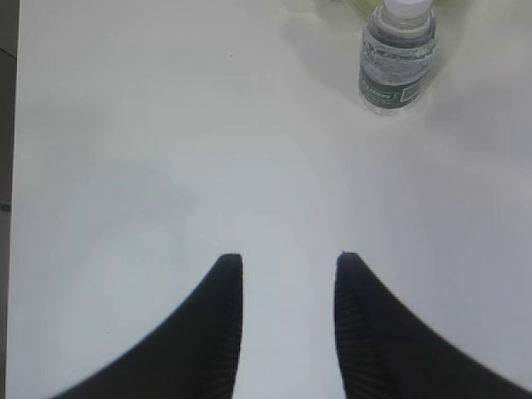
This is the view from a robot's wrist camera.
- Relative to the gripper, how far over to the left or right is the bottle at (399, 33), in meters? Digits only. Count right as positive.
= +0.082
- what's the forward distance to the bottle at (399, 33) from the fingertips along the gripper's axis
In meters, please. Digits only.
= 0.226
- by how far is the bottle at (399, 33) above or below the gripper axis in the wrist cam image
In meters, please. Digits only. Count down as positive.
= -0.050
